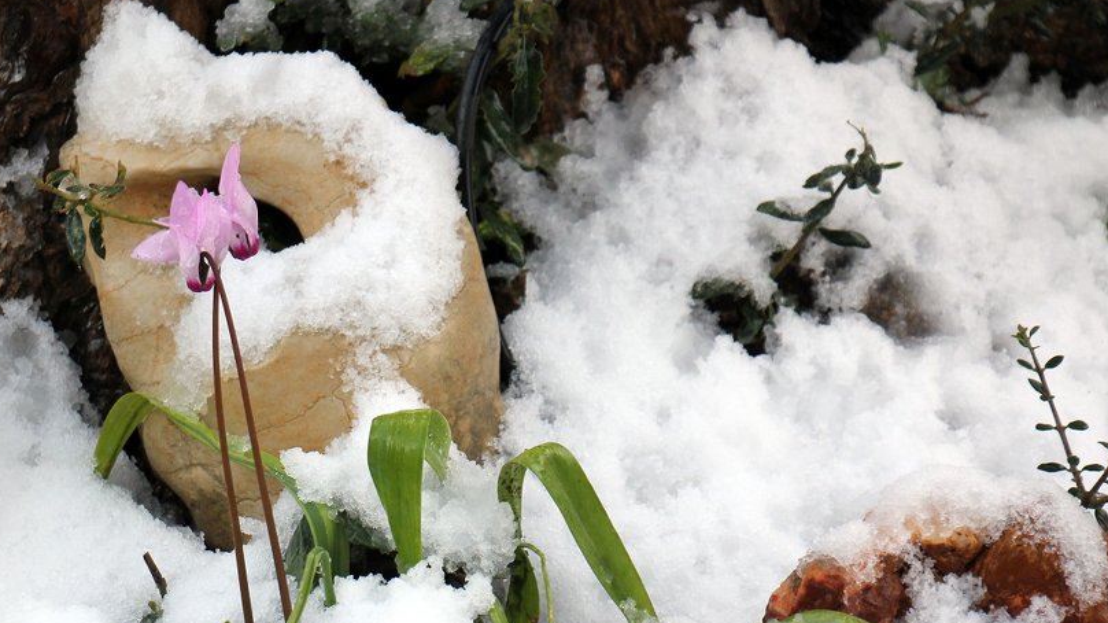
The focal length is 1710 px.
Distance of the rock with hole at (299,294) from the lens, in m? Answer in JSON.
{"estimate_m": 0.501}
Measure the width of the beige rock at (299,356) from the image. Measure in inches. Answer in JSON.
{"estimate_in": 4.4}
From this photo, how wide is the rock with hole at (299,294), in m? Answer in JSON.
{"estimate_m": 0.119}
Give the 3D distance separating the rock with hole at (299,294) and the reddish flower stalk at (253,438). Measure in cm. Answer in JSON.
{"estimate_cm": 8.2}
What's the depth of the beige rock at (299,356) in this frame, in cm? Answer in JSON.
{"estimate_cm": 49.3}
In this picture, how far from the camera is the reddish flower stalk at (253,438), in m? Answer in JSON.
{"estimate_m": 0.432}
